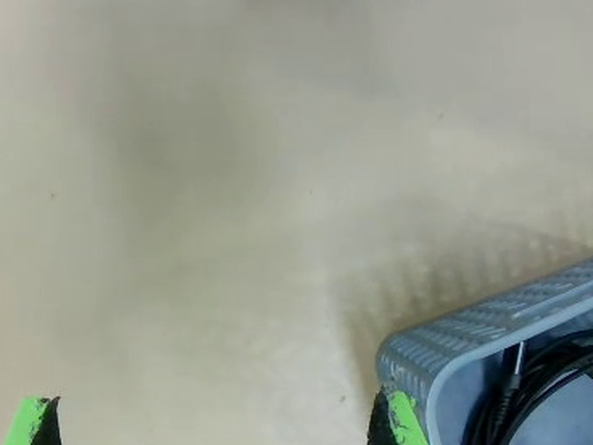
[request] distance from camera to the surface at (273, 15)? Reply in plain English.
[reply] Approximately 357 millimetres.
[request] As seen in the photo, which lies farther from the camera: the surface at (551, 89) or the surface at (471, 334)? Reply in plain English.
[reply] That would be the surface at (551, 89).
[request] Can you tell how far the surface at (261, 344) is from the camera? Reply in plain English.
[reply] 349 millimetres, roughly.
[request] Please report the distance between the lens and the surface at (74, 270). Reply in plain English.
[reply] The camera is 336 millimetres from the surface at (74, 270).
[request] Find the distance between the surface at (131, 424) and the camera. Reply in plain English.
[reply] Looks like 337 millimetres.
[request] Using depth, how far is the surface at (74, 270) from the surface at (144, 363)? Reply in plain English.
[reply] That's roughly 72 millimetres.
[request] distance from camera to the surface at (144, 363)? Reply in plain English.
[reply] Estimated at 339 millimetres.
